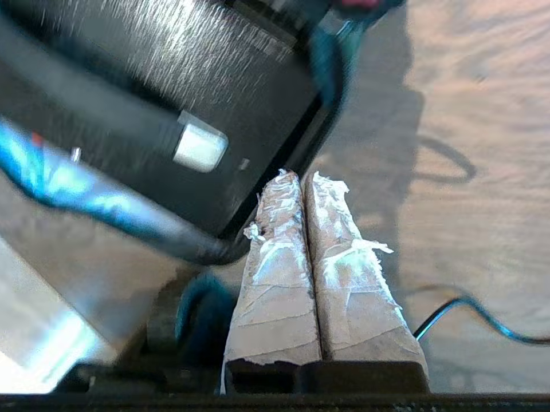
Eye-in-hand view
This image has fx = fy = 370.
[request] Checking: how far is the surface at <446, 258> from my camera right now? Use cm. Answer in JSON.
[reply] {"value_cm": 45.7}
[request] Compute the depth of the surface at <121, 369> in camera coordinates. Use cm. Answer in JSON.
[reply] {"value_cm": 46.4}
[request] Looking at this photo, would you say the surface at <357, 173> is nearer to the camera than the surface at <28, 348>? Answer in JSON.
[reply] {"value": true}
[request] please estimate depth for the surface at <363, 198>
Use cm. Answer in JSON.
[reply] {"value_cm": 42.6}
